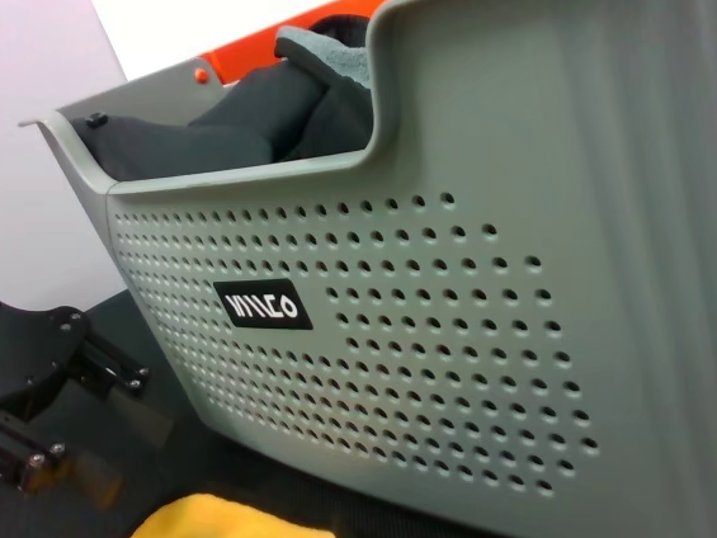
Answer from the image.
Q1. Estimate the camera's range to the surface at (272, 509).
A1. about 36.4 centimetres

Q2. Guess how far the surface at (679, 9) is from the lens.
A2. about 15.9 centimetres

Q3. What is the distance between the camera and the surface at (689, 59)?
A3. about 16.3 centimetres

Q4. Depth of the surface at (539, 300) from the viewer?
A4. about 21.0 centimetres

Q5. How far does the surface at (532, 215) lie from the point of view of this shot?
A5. about 19.5 centimetres

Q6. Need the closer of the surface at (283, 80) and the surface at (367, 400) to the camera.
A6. the surface at (367, 400)

